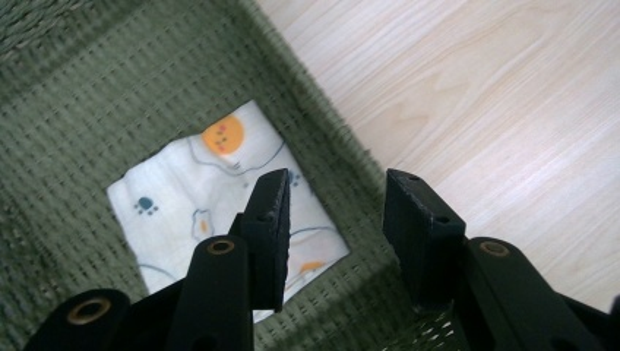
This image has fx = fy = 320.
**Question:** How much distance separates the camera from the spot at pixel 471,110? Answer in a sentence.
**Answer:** That's 255mm.

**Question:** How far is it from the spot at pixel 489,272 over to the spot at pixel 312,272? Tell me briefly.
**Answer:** About 198mm, straight-line.

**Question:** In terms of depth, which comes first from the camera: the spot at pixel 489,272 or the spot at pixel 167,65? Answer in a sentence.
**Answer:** The nearer one is the spot at pixel 489,272.

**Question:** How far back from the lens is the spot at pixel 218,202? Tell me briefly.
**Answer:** 243mm or so.

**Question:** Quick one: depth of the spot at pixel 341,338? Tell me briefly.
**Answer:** About 253mm.

